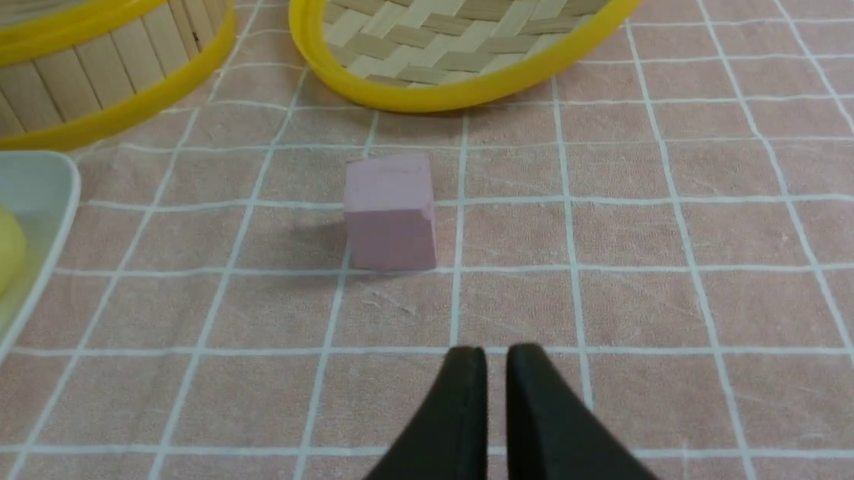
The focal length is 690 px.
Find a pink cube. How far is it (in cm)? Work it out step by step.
Position in the image: (391, 224)
Edge pixels: (387, 157), (392, 270)
Size in the image = sqrt((392 - 387)^2 + (270 - 157)^2) = 113 px
True size: about 4.7 cm
Depth = focal length * true size / size in the image = 690 * 4.7 / 113 = 28.7 cm
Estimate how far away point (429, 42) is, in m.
0.398
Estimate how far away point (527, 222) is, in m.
0.304
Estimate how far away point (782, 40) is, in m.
0.401
